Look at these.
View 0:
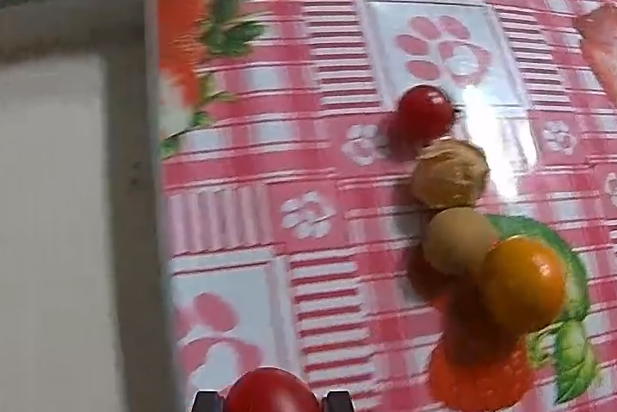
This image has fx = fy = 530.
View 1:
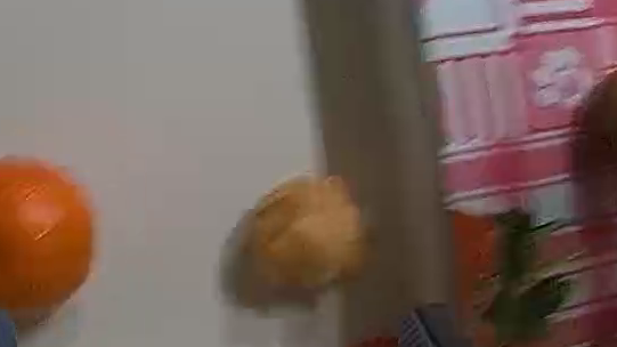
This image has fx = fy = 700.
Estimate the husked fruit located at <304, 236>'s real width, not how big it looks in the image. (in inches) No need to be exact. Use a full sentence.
The husked fruit located at <304, 236> is approximately 1 inch in width.
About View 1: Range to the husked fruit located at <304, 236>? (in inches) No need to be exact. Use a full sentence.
The image puts the husked fruit located at <304, 236> at a depth of 7 inches.
